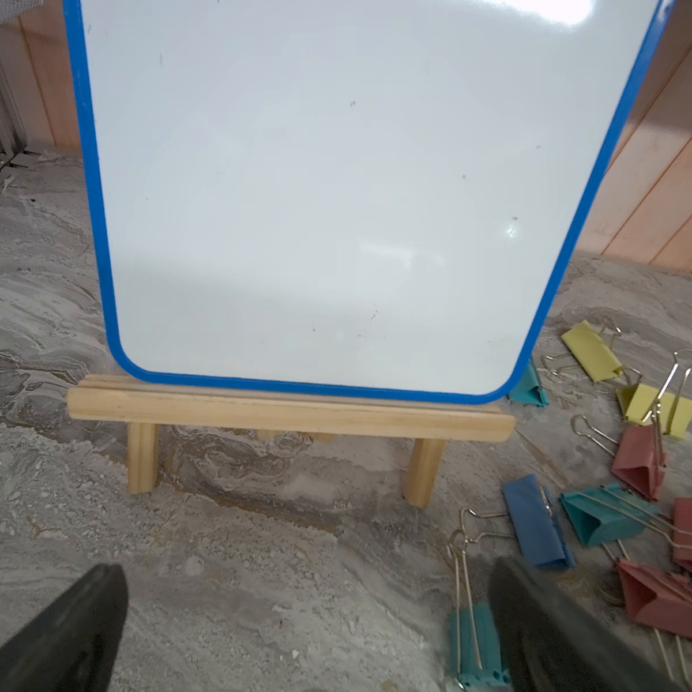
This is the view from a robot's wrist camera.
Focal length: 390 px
whats the distance gripper tips -> the teal clip seen at (474,671)
Options: 6.0 inches | 10.9 inches

6.0 inches

In the image from the wrist camera, what shift lines the gripper up on the whiteboard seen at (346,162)?
Options: 0.6 inches right, then 3.2 inches up | 0.6 inches right, then 3.2 inches down

0.6 inches right, then 3.2 inches up

Measured only along the gripper's pointing direction, how far away from the fingertips is the wooden easel?
Options: 3.4 inches | 2.1 inches | 1.3 inches | 0.8 inches

3.4 inches

Need depth of the blue clip seen at (539,531) from the camera.
Options: 4.5 inches | 20.8 inches | 9.7 inches | 2.1 inches

9.7 inches

